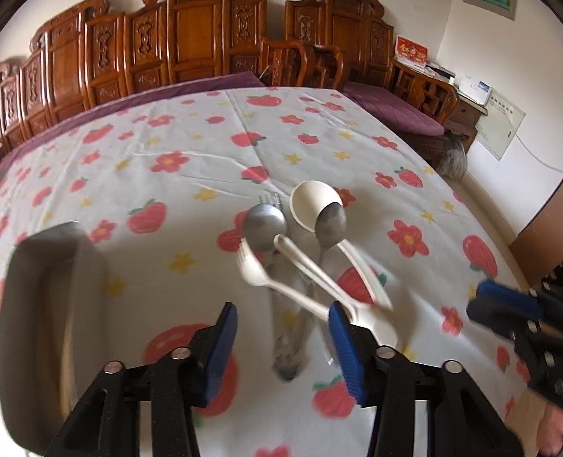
What's the camera depth reading for pixel x=331, y=291? Reply in plain English.
The depth at pixel x=331, y=291 is 190 millimeters.

Identify whichever of pixel x=274, y=369 and the tablecloth seen at x=191, y=139 lies farther from the camera. Reply in plain English.
Out of pixel x=274, y=369 and the tablecloth seen at x=191, y=139, the one further from the camera is the tablecloth seen at x=191, y=139.

Estimate the camera's range to pixel x=351, y=438. Reply in plain English.
Relative to the camera, pixel x=351, y=438 sits at a depth of 122 millimeters.

Estimate the true distance between pixel x=331, y=291 and pixel x=288, y=304. Reply in plain English.
The segment joining pixel x=331, y=291 and pixel x=288, y=304 has a length of 38 millimeters.

Next, the distance between the tablecloth seen at x=191, y=139 and pixel x=208, y=140. Reply in plain English.
Measured in 3D, the distance from the tablecloth seen at x=191, y=139 to pixel x=208, y=140 is 31 millimeters.

What's the camera depth reading for pixel x=288, y=304? Reply in plain English.
From the look of it, pixel x=288, y=304 is 194 millimeters from the camera.

I want to know how far pixel x=193, y=63 is from the camera. Reply in plain English.
Seen from the camera, pixel x=193, y=63 lies at a depth of 897 millimeters.

Compute the depth of pixel x=358, y=71 in camera coordinates. Reply in plain English.
From the look of it, pixel x=358, y=71 is 1144 millimeters from the camera.

